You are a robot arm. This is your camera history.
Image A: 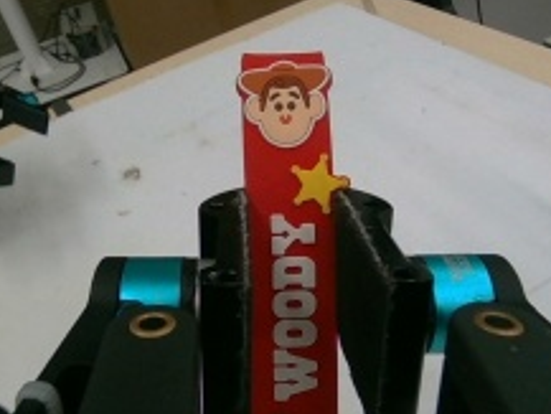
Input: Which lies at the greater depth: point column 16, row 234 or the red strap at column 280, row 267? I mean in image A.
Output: point column 16, row 234
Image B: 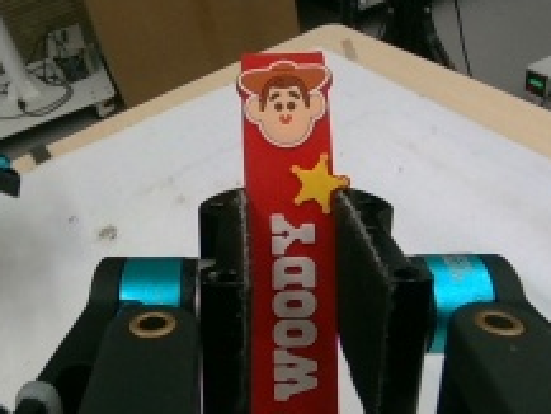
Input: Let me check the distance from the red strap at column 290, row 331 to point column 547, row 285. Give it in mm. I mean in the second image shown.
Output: 314
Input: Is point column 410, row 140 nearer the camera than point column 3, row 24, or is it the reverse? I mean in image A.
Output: point column 410, row 140
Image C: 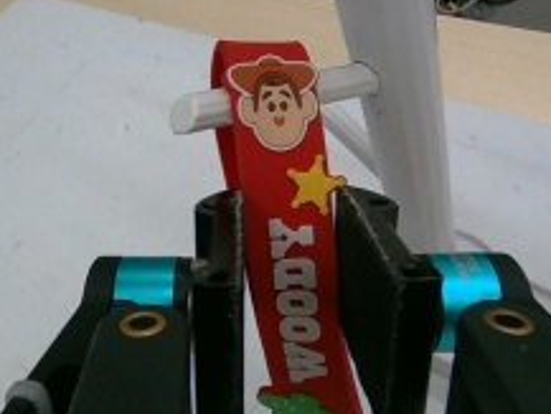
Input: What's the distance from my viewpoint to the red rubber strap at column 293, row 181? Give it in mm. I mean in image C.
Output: 99
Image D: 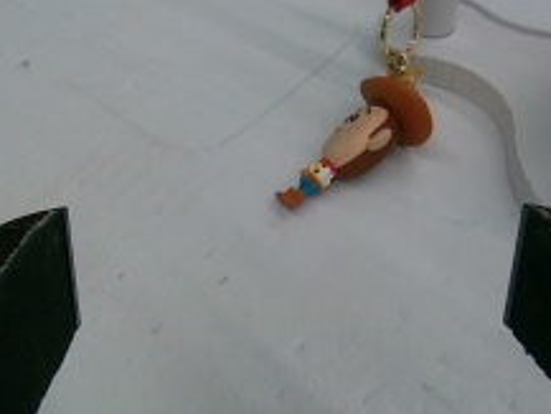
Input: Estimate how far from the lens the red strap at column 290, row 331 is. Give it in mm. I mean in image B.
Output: 101
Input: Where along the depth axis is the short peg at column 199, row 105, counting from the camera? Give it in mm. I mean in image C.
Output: 94
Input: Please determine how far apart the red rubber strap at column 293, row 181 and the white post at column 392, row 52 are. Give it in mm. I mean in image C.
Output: 42
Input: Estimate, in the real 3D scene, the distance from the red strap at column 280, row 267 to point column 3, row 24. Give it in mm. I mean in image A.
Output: 2751
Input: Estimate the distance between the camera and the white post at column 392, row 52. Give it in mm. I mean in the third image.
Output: 121
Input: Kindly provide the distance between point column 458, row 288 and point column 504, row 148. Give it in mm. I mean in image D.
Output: 77
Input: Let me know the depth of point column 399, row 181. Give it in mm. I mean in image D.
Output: 243
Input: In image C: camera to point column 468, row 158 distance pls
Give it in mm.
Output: 275
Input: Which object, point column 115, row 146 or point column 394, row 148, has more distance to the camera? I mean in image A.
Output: point column 115, row 146
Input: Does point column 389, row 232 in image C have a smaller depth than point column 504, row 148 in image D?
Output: Yes
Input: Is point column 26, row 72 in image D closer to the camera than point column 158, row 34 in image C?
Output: Yes
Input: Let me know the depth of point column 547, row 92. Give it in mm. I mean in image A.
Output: 473
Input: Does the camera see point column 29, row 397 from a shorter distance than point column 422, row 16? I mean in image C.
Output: Yes
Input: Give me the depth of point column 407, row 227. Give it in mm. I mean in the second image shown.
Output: 426
